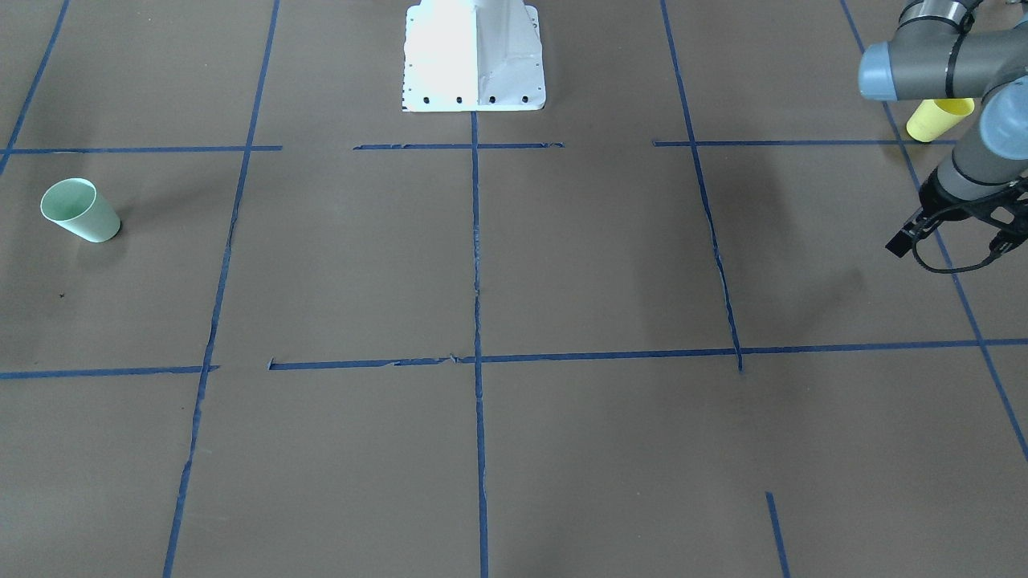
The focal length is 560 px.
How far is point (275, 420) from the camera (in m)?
0.785
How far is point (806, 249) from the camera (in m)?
0.939
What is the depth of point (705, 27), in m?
1.141
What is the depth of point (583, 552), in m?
0.732
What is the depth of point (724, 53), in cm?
112.3
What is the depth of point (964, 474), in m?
0.794
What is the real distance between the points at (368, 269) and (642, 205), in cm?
47.4
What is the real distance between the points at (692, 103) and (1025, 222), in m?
0.555
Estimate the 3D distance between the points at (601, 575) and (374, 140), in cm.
78.2
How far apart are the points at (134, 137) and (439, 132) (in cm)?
52.9
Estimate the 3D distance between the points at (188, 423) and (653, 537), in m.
0.660
